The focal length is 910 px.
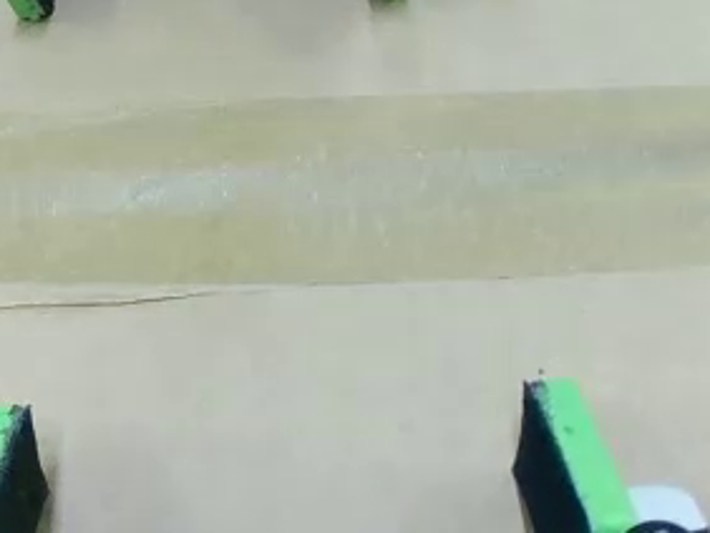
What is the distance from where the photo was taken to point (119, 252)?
177 millimetres

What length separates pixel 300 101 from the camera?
199mm

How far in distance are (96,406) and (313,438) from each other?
0.129 ft

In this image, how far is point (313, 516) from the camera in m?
0.149

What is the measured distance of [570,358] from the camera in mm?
167

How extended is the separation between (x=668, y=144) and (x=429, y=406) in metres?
0.081

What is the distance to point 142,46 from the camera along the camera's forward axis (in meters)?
0.208

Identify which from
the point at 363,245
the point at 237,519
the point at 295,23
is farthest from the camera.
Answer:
the point at 295,23

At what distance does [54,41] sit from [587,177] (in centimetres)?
12.9

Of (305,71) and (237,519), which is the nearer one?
(237,519)

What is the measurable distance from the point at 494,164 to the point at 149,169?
2.86 inches

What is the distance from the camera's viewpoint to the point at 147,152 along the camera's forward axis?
191 mm

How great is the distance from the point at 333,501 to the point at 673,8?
146mm

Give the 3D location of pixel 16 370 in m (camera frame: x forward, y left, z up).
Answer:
(0.162, 0.063, -0.021)

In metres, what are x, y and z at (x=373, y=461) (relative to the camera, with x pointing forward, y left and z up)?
(0.155, -0.004, -0.034)

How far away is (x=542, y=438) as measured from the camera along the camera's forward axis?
13.1 centimetres

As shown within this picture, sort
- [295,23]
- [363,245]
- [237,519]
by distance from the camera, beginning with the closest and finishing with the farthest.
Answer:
[237,519] < [363,245] < [295,23]

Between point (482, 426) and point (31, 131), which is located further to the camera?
point (31, 131)

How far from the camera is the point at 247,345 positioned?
0.548ft

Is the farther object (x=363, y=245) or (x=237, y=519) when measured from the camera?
(x=363, y=245)

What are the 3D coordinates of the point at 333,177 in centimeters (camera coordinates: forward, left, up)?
(18.9, 0.4, 1.8)

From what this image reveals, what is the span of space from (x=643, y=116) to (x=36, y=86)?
13.9 cm

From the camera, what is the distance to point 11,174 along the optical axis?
187 millimetres
